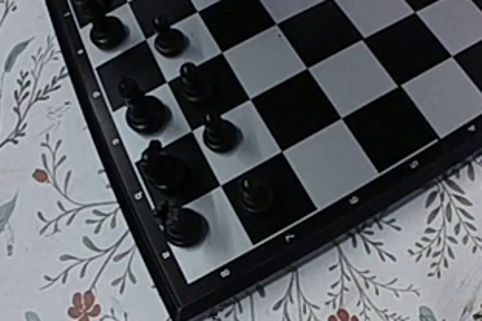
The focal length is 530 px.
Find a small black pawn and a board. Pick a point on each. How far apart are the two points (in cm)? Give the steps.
Small black pawn: at (145, 111), depth ~ 24.5 cm
Board: at (365, 65), depth ~ 25.3 cm
Difference across the image ~ 10.8 cm
Depth difference = 25.3 - 24.5 = 0.8 cm
Straight-line distance = sqrt(difference across the image**2 + depth difference**2) = sqrt(10.8**2 + 0.8**2) = 10.8 cm
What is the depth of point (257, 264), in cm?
21.7
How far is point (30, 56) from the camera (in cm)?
29.6
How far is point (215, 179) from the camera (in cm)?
23.5
